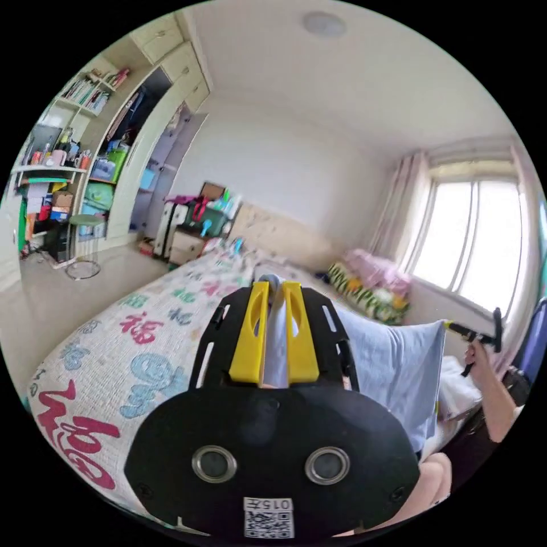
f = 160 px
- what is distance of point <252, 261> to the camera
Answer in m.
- 1.747 meters
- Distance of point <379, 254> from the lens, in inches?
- 84.9 inches
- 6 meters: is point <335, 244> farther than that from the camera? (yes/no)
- no
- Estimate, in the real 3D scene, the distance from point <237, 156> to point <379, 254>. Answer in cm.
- 273.3 centimeters
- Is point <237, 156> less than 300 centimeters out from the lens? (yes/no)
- yes
